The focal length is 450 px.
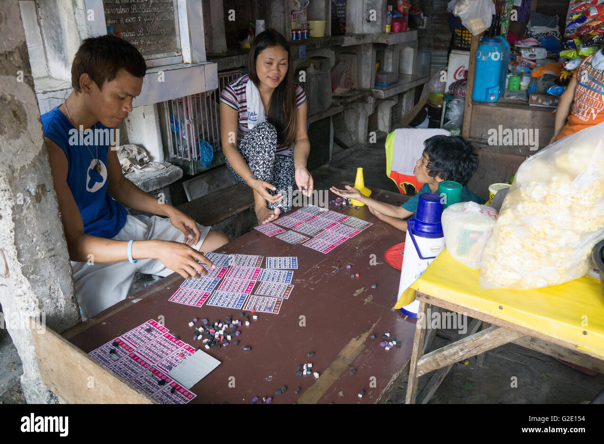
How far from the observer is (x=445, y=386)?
2.43 meters

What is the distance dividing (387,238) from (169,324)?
1.11 metres

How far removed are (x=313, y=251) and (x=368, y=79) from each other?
15.8ft

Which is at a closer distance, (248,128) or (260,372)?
(260,372)

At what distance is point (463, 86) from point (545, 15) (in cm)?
124

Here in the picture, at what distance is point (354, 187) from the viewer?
2612mm

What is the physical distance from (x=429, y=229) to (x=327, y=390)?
0.62 meters

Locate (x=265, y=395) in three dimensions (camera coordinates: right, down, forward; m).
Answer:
(-0.10, 0.49, 1.29)

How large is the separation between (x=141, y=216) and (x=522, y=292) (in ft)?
6.75

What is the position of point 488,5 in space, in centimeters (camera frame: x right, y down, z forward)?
(156, -180, 378)

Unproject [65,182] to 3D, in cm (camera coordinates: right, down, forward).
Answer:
(-90, -15, 173)

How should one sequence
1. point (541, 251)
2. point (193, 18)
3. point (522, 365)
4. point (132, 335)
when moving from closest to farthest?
1. point (541, 251)
2. point (132, 335)
3. point (522, 365)
4. point (193, 18)

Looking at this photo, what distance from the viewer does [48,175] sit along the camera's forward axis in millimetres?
1464

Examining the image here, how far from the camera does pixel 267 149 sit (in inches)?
120

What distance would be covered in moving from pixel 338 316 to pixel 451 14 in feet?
19.0

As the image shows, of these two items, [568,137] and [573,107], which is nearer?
[568,137]

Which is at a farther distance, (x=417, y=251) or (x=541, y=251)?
(x=417, y=251)

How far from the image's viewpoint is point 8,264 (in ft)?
4.85

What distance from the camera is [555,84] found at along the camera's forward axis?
12.8 feet

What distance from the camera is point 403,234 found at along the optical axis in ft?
7.36

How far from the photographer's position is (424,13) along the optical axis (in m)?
6.99

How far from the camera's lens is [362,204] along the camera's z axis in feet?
8.41

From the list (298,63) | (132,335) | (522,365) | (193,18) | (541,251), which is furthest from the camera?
(298,63)
